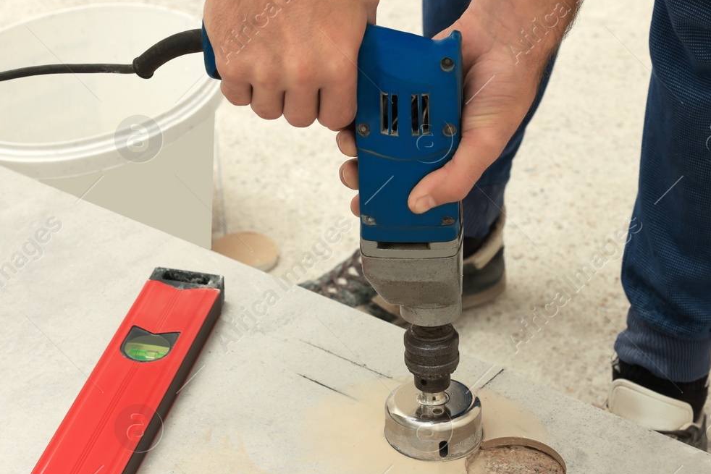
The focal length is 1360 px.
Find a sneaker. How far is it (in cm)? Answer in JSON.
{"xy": [472, 279], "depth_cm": 146.8}
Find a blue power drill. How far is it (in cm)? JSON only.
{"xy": [408, 237], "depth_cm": 90.9}
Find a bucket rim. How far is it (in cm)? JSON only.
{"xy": [77, 146], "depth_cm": 131.9}
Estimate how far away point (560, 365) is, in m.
1.44
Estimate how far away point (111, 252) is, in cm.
113.7
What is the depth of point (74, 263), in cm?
112.9
